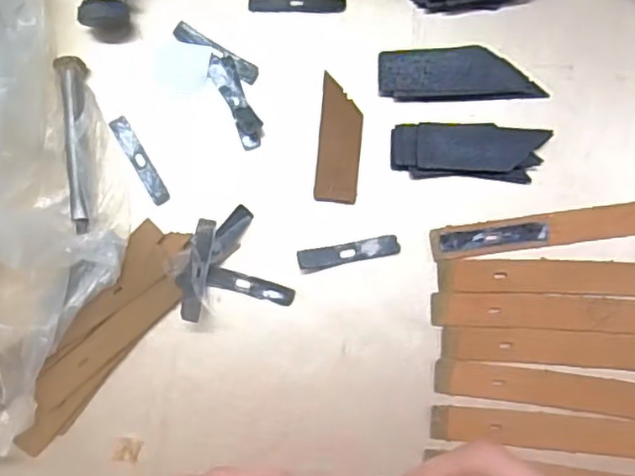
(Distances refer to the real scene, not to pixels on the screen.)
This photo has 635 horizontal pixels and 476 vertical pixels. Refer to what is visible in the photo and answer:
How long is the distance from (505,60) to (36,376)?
29.1 cm

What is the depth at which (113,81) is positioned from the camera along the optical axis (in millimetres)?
341

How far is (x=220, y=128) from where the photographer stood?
1.112ft

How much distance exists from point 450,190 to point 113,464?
0.222 meters

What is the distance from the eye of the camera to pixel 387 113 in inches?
13.34

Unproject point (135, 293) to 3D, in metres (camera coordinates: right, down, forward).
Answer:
(-0.094, 0.029, 0.323)

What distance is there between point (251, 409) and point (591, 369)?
168 millimetres

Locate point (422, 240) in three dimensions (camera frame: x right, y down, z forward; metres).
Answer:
(0.053, 0.001, 0.333)

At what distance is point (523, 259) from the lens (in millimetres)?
332

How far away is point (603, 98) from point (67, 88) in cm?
28.1

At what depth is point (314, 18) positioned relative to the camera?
1.127 feet

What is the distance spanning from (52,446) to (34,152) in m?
0.152

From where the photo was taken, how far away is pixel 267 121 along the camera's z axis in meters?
0.340

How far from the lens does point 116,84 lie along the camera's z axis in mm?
341

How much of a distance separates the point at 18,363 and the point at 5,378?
15 millimetres

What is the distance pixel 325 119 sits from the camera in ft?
1.111

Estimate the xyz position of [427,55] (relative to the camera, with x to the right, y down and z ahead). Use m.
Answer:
(0.057, -0.095, 0.337)

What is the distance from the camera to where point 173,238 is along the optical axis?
327 millimetres
